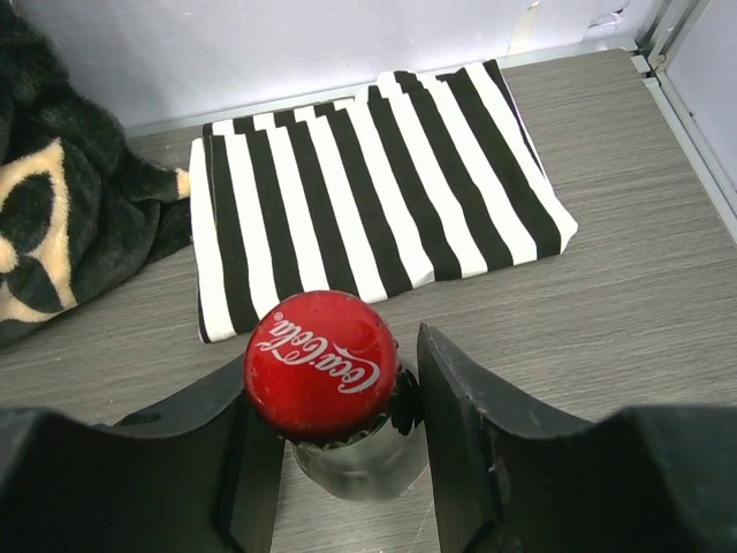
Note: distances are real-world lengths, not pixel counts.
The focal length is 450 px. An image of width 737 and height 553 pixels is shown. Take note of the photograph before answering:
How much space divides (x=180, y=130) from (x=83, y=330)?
19.8 cm

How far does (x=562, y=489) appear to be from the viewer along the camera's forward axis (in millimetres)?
50

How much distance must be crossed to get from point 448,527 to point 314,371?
5.4 centimetres

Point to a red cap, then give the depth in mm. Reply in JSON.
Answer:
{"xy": [324, 363], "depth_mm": 75}

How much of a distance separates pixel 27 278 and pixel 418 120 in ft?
1.04

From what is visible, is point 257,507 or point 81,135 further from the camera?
point 81,135

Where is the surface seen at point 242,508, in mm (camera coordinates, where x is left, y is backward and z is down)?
(23, -85, 43)

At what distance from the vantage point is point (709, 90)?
371 mm

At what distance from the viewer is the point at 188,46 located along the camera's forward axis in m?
0.38

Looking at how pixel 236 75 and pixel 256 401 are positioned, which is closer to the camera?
pixel 256 401

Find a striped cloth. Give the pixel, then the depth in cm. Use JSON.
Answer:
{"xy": [369, 173], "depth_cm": 37.5}

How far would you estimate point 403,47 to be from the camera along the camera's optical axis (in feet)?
1.35

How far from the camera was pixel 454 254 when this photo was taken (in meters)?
0.33

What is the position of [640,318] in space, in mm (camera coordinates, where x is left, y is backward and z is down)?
(-195, -315, 26)

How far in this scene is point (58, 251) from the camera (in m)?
0.30

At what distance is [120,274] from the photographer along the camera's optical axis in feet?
1.12

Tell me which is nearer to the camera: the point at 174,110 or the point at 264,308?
the point at 264,308

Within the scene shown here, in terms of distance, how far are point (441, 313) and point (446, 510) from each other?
0.23 meters

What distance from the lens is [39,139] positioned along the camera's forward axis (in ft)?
0.95
